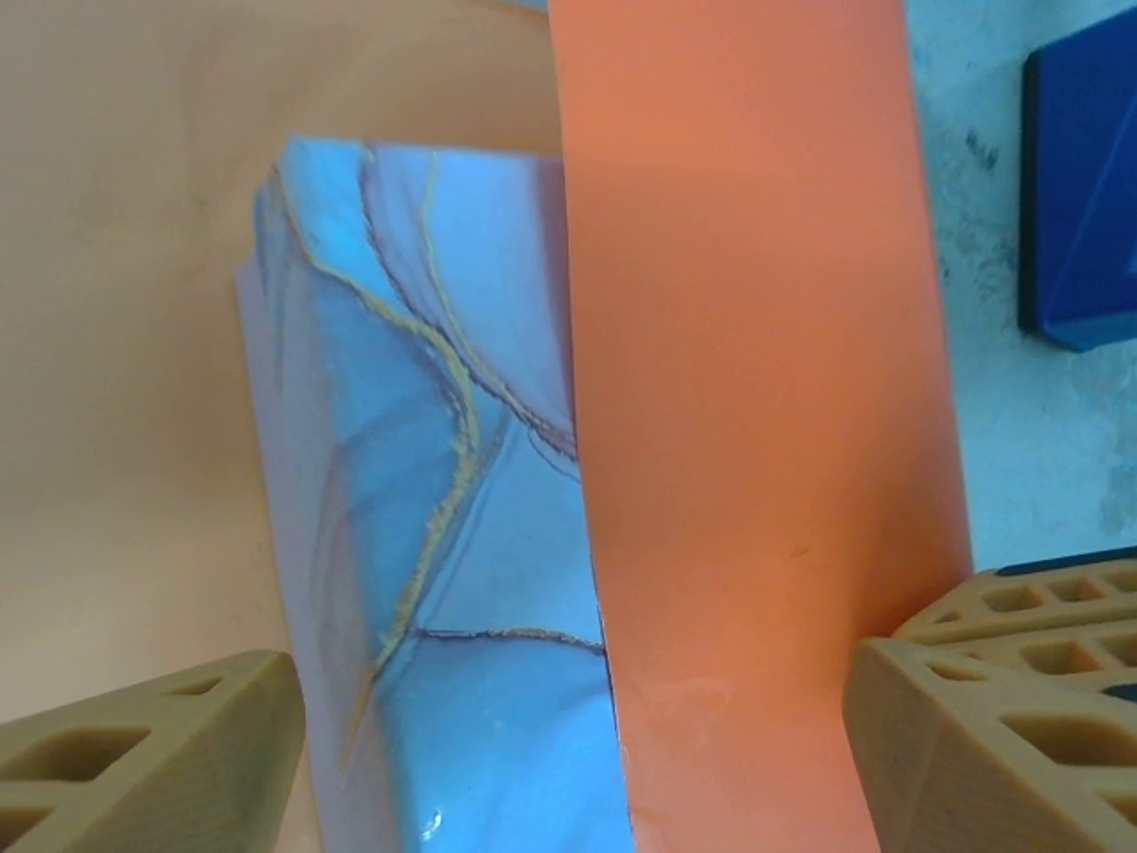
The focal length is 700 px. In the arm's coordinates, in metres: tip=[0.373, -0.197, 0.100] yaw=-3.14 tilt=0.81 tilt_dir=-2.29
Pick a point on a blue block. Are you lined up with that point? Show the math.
Blue block: at (1079, 84)
Going straight down, the gripper lands at: (519, 657)
Gap right in the picture ≈ 0.329 m
Gap up in the picture ≈ 0.228 m
Picture right, in the arm's axes = (cos(yaw), sin(yaw)) = (cos(-3.14), sin(-3.14)) = (-1.000, -0.002)
Picture up, in the arm's axes = (-sin(yaw), cos(yaw)) = (0.002, -1.000)
Move = gap right * picture right + gap up * picture up = 0.329 * (-1.000, -0.002) + 0.228 * (0.002, -1.000) = (-0.329, -0.229) m
Goal = tip + move = (0.373, -0.197) + (-0.329, -0.229) = (0.044, -0.426) m
Length of the move = sqrt((-0.329)^2 + (-0.229)^2) = 0.401 m
Lined up (within 0.02 m)? 0.401 >= 0.02, so no
